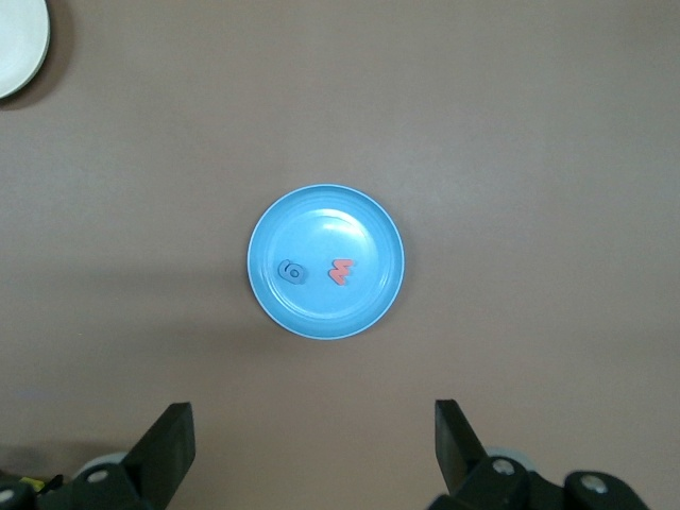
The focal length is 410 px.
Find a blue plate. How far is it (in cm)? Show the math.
Position in the image: (326, 249)
Edge pixels: (271, 206), (380, 316)
Size in the image = √((380 - 271)² + (316 - 206)²) = 155 px
True size ≈ 19.6 cm
Distance = focal length × true size / size in the image = 410 × 19.6 / 155 = 51.8 cm
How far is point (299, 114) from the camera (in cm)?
52.6
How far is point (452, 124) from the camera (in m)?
0.53
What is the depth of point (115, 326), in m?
0.55
